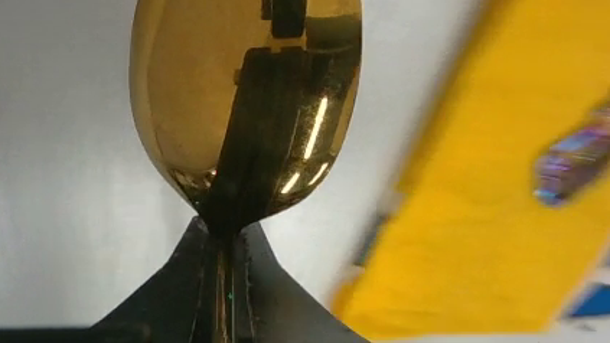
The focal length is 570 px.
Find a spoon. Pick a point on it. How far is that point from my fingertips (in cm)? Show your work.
Where the fingertips would meet: at (225, 232), depth: about 14.9 cm
Spoon: at (248, 25), depth: about 10.1 cm
Forward = object depth - fingertip depth = 10.1 - 14.9 = -4.8 cm
Right of the fingertips: about 0.4 cm
Down from the fingertips: about -4.3 cm
Total distance = sqrt(forward^2 + right^2 + down^2) = sqrt((-4.8)^2 + 0.4^2 + (-4.3)^2) = 6.5 cm
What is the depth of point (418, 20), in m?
0.132
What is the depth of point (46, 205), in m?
0.162
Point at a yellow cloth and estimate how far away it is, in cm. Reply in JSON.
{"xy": [472, 258], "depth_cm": 19.8}
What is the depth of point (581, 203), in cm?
18.3
